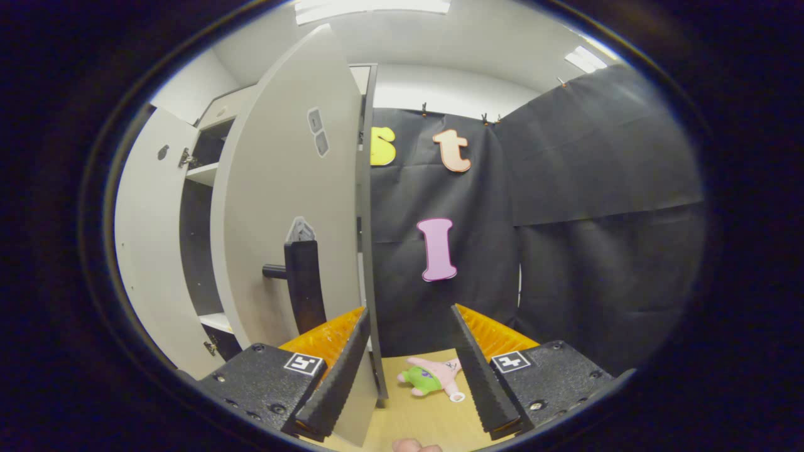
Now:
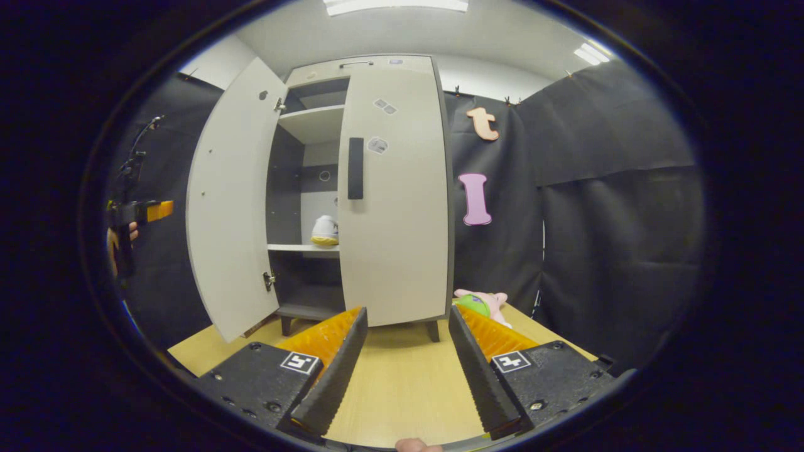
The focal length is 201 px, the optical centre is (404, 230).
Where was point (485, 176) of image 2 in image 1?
[450, 221]
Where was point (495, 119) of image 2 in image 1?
[467, 144]
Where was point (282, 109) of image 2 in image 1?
[191, 162]
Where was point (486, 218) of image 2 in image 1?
[450, 271]
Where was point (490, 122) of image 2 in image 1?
[461, 147]
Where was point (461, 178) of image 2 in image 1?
[420, 226]
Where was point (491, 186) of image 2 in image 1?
[458, 232]
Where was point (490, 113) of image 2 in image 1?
[462, 137]
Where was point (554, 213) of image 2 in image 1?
[533, 259]
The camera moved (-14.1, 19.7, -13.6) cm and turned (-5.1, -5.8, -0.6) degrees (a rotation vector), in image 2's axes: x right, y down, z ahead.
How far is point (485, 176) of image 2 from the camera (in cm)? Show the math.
Match in image 1: (450, 221)
Lens distortion: too large to triangulate
Estimated depth ≈ 98.2 cm
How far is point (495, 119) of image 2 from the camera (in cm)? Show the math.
Match in image 1: (467, 144)
Lens distortion: too large to triangulate
Estimated depth ≈ 99.8 cm
